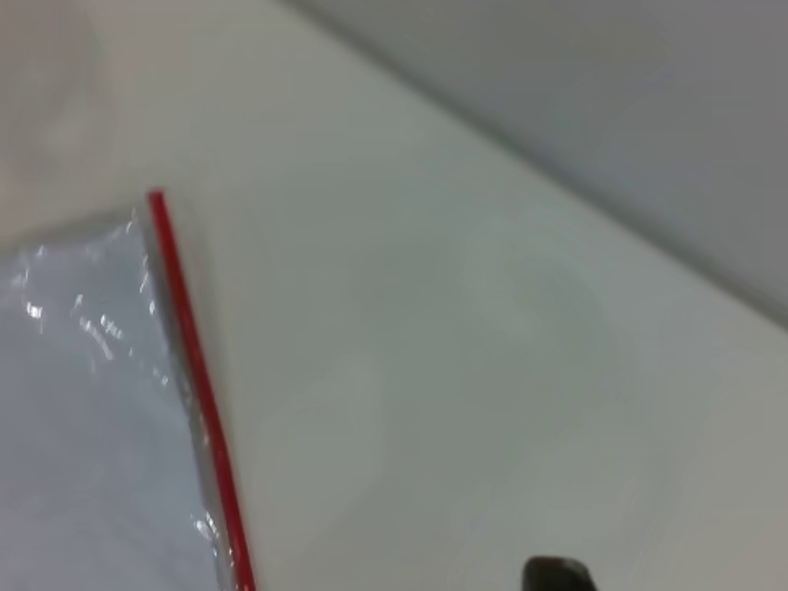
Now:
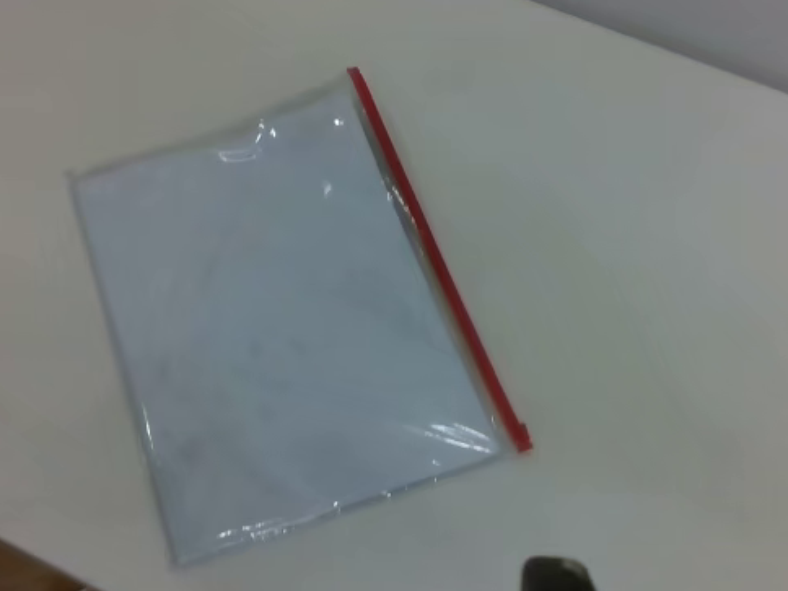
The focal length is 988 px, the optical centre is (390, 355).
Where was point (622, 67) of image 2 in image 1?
[494, 230]
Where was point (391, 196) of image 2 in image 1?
[176, 385]
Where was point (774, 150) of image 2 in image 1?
[654, 372]
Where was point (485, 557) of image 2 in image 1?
out of view
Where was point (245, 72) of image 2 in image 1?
[12, 177]
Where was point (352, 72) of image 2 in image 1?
[154, 198]
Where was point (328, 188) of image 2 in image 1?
[95, 365]
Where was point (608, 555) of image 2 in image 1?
out of view
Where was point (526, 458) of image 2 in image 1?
out of view
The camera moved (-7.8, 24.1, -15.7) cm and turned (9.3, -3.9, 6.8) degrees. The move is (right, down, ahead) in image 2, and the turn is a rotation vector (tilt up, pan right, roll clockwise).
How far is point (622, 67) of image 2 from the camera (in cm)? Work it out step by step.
In image 1: (494, 230)
Lens distortion: small
Corrected for the turn = (494, 230) rotated by (-9.3, 3.9, -6.8) degrees = (555, 375)
Shift in y = 375 - 67 = 308 px
Pixels from centre = 375 - 355 = 20 px
Depth = (focal length * move down - pixels from centre * move ahead) / shift = (988 * 24.1 - 20 * (-15.7)) / 308 = (23810.8 - (-314)) / 308 = 24124.8 / 308 = 78.3 cm
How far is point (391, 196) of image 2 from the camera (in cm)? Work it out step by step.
In image 1: (176, 385)
Lens distortion: small
Corrected for the turn = (176, 385) rotated by (-9.3, 3.9, -6.8) degrees = (257, 568)
Shift in y = 568 - 196 = 372 px
Pixels from centre = 568 - 355 = 213 px
Depth = (focal length * move down - pixels from centre * move ahead) / shift = (988 * 24.1 - 213 * (-15.7)) / 372 = (23810.8 - (-3344.1)) / 372 = 27154.9 / 372 = 73.0 cm
